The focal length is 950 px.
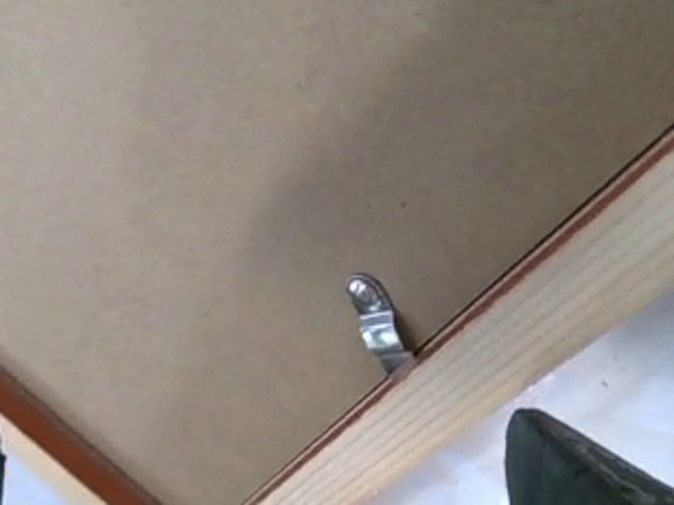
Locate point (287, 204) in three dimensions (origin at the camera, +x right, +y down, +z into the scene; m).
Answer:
(-0.010, -0.009, 0.182)

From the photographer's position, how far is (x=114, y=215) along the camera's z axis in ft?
0.68

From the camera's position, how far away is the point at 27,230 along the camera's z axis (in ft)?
0.73

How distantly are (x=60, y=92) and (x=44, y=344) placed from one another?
8.0 centimetres

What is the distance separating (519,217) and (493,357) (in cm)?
2.4

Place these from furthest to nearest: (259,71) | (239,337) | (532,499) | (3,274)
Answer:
(3,274)
(239,337)
(259,71)
(532,499)

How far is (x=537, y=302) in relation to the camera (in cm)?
14.8

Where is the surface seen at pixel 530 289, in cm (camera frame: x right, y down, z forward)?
(2.9, 0.6, 14.7)

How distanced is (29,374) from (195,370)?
2.43 inches

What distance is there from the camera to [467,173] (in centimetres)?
16.0

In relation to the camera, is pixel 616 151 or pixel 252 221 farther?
pixel 252 221

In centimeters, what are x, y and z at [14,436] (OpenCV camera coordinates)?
(-8.9, 5.0, 25.2)

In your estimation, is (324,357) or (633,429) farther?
(324,357)

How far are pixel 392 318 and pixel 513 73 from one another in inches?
2.20

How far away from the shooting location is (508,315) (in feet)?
0.50

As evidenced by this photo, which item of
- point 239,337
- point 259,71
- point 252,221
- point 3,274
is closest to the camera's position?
point 259,71

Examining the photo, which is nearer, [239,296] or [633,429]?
[633,429]

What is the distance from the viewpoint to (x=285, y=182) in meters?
0.18

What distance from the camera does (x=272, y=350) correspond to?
0.21 meters

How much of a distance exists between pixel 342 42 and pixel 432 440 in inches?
2.89

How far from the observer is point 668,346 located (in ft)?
0.53

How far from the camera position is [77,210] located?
8.30 inches

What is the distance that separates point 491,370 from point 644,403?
3.1 cm
